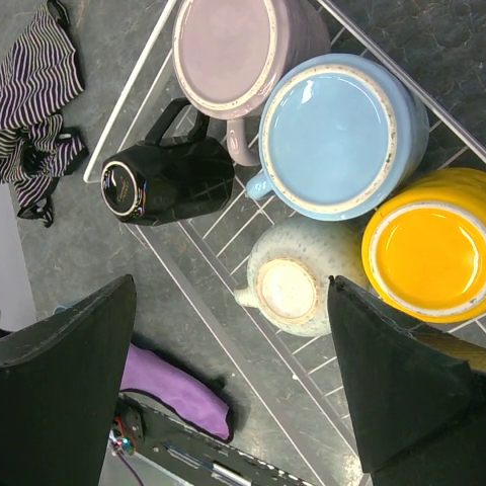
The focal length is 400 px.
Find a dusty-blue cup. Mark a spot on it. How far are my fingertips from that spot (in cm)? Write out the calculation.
Where the fingertips would meet: at (229, 289), depth ≈ 14.9 cm
Dusty-blue cup: at (343, 131), depth ≈ 23.9 cm
Forward = object depth − fingertip depth = 23.9 − 14.9 = 9.0 cm
Right of the fingertips ≈ 6.8 cm
Down from the fingertips ≈ -8.5 cm
Total distance = √(forward² + right² + down²) = √(9.0² + 6.8² + (-8.5)²) = 14.1 cm
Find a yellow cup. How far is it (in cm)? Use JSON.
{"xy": [444, 243], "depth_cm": 21.9}
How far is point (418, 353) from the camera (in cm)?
8.0
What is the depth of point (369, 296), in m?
0.12
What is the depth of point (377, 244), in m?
0.24
